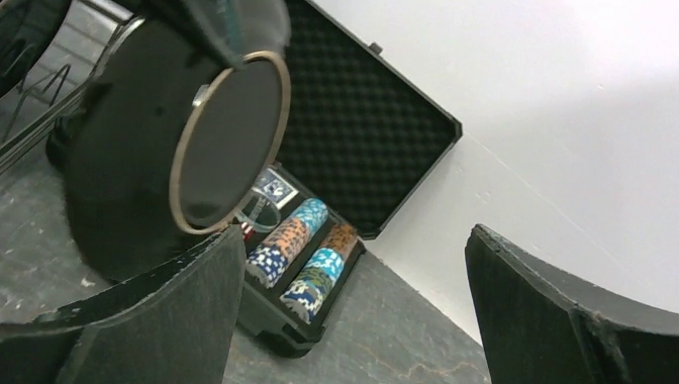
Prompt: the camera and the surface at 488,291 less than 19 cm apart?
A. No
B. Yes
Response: B. Yes

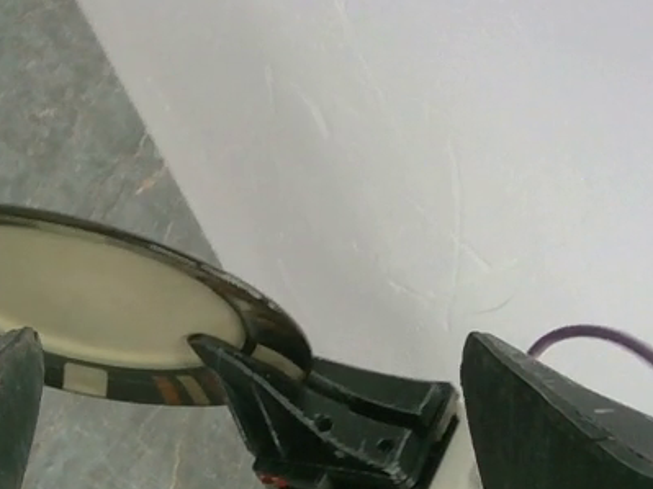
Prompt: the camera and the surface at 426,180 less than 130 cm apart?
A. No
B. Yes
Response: B. Yes

